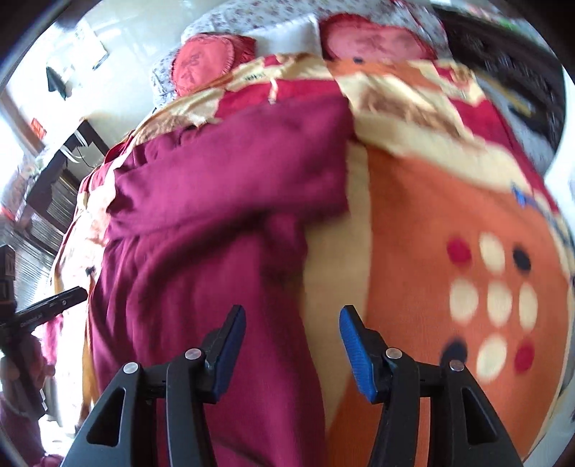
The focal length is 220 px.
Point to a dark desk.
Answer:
(60, 169)

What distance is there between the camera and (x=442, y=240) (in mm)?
175

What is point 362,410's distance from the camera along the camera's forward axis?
131mm

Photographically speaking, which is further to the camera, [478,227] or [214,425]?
[478,227]

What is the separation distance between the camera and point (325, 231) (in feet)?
0.658

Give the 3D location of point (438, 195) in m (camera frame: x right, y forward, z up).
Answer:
(0.158, 0.191, 0.063)

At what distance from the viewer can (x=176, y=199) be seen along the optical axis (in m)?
0.237

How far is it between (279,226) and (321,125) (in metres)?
0.113

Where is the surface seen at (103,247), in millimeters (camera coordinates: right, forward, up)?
(-336, 296, 13)

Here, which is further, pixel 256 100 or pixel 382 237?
pixel 256 100

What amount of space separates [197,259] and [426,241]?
0.222 m

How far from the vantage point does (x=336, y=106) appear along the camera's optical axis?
194 millimetres

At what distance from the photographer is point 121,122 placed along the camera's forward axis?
109.5 centimetres

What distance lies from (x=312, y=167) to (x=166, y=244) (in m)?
0.173

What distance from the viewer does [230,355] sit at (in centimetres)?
8.6

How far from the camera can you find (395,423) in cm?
4.1

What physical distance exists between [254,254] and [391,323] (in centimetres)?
12.2

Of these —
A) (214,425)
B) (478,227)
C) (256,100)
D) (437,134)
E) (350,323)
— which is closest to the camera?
(350,323)
